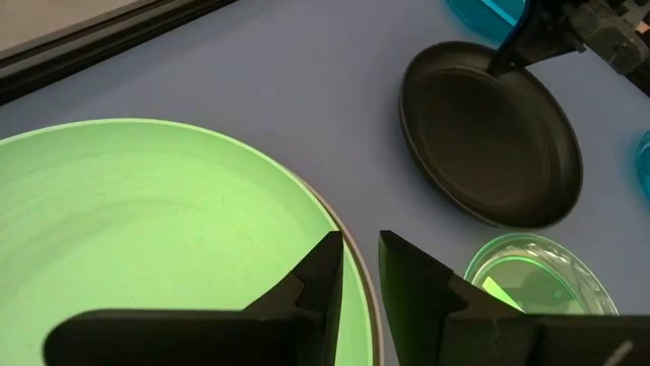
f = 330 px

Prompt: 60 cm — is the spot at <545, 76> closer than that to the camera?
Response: yep

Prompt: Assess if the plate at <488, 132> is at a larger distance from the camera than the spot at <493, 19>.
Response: nope

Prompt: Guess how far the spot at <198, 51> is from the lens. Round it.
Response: about 28 cm

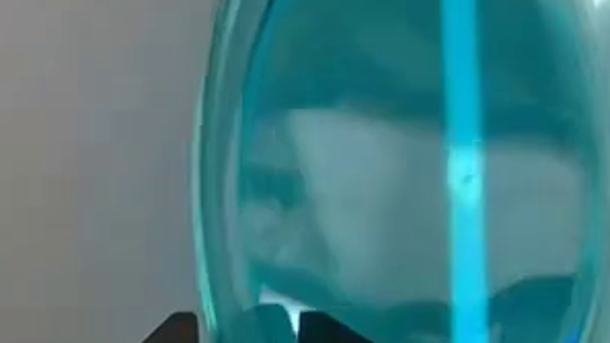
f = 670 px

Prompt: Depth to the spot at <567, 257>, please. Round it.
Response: about 18 cm

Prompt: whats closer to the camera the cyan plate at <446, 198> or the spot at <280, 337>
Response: the spot at <280, 337>

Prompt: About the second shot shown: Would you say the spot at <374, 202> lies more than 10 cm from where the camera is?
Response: yep

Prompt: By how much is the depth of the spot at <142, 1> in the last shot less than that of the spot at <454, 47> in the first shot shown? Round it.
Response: 18 cm

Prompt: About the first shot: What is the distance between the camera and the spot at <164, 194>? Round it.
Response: about 22 cm

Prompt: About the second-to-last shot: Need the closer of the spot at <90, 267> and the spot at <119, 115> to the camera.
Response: the spot at <90, 267>

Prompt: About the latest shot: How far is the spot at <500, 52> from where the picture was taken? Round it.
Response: about 18 cm

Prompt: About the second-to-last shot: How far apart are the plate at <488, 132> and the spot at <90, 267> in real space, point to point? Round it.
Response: about 35 cm

